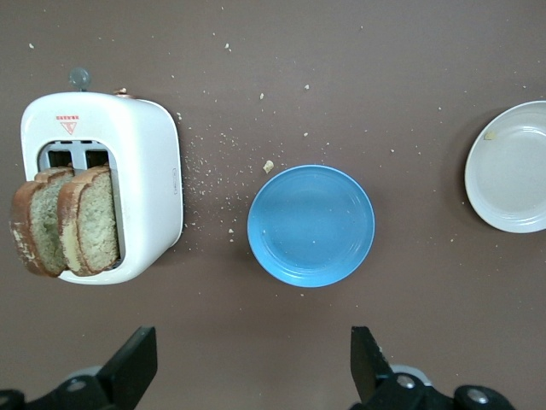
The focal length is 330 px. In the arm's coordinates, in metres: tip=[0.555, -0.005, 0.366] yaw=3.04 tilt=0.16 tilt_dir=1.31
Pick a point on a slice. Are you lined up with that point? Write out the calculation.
Slice: at (32, 224)
Where the gripper would land: (275, 191)
Gap right in the image: about -0.224 m
Gap up in the image: about 0.014 m (measured in the arm's xy plane; from this camera angle, the point appears below the landing spot)
Image right, in the arm's axes = (cos(yaw), sin(yaw)) = (cos(3.04), sin(3.04)) = (-0.995, 0.101)
Image up, in the arm's axes = (-sin(yaw), cos(yaw)) = (-0.101, -0.995)
Move = gap right * image right + gap up * image up = -0.224 * (-0.995, 0.101) + 0.014 * (-0.101, -0.995) = (0.221, -0.037) m
Goal = tip + move = (0.555, -0.005) + (0.221, -0.037) = (0.776, -0.042) m
Length of the move = sqrt(0.221^2 + (-0.037)^2) = 0.224 m
Lined up (within 0.02 m)? 0.224 >= 0.02, so no
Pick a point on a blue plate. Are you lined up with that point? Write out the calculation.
Blue plate: at (311, 222)
Where the gripper would land: (275, 191)
Gap right in the image: about 0.058 m
Gap up in the image: about -0.053 m
Image right, in the arm's axes = (cos(yaw), sin(yaw)) = (cos(3.04), sin(3.04)) = (-0.995, 0.101)
Image up, in the arm's axes = (-sin(yaw), cos(yaw)) = (-0.101, -0.995)
Move = gap right * image right + gap up * image up = 0.058 * (-0.995, 0.101) + (-0.053) * (-0.101, -0.995) = (-0.052, 0.059) m
Goal = tip + move = (0.555, -0.005) + (-0.052, 0.059) = (0.503, 0.054) m
Length of the move = sqrt((-0.052)^2 + 0.059^2) = 0.079 m
Lined up (within 0.02 m)? 0.079 >= 0.02, so no
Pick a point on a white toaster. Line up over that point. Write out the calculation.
White toaster: at (84, 128)
Where the gripper would land: (275, 191)
Gap right in the image: about -0.198 m
Gap up in the image: about 0.101 m
Image right, in the arm's axes = (cos(yaw), sin(yaw)) = (cos(3.04), sin(3.04)) = (-0.995, 0.101)
Image up, in the arm's axes = (-sin(yaw), cos(yaw)) = (-0.101, -0.995)
Move = gap right * image right + gap up * image up = -0.198 * (-0.995, 0.101) + 0.101 * (-0.101, -0.995) = (0.187, -0.120) m
Goal = tip + move = (0.555, -0.005) + (0.187, -0.120) = (0.742, -0.125) m
Length of the move = sqrt(0.187^2 + (-0.120)^2) = 0.222 m
Lined up before the move (within 0.02 m)? 0.222 >= 0.02, so no
